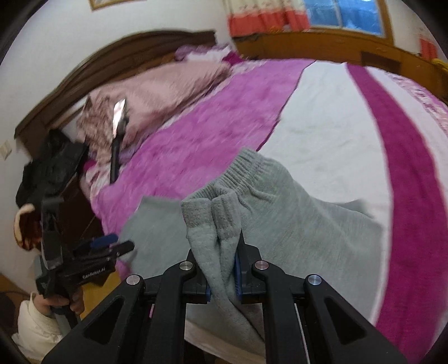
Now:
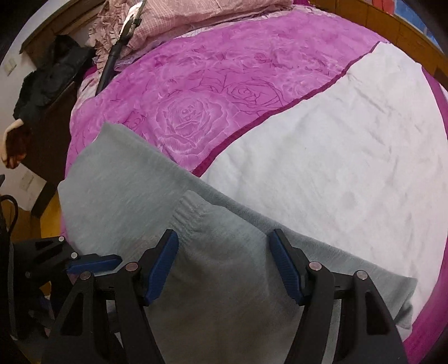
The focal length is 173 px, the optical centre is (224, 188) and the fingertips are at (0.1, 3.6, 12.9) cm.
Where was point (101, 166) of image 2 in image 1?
[151, 221]
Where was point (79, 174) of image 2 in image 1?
[133, 230]
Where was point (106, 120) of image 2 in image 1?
[138, 196]
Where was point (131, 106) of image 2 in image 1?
[152, 185]
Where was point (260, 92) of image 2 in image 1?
[232, 157]
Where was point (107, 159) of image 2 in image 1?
[153, 217]
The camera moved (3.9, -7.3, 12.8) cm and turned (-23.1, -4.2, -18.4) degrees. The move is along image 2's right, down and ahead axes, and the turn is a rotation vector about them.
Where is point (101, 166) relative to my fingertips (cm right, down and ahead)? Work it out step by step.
Same point in image 1: (151, 221)
Lens distortion: too large to triangulate
Depth ≈ 16.5 cm
Right of the camera ≈ -14.4 cm
Down from the camera ≈ -2.6 cm
From the fingertips = (right, down, depth) - fingertips = (-14.4, -2.6, 16.5) - (0.1, 3.6, 12.9) = (-14.5, -6.2, 3.6) cm
Would the fingertips close on that exact spot? no
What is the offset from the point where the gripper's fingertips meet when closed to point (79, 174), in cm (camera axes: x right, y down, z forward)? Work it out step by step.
Same point in image 1: (133, 230)
Lens distortion: too large to triangulate
Depth ≈ 16.9 cm
Right of the camera ≈ -19.3 cm
Down from the camera ≈ -1.8 cm
From the fingertips = (right, down, depth) - fingertips = (-19.3, -1.8, 16.9) - (0.1, 3.6, 12.9) = (-19.4, -5.4, 4.0) cm
Would the fingertips close on that exact spot? no
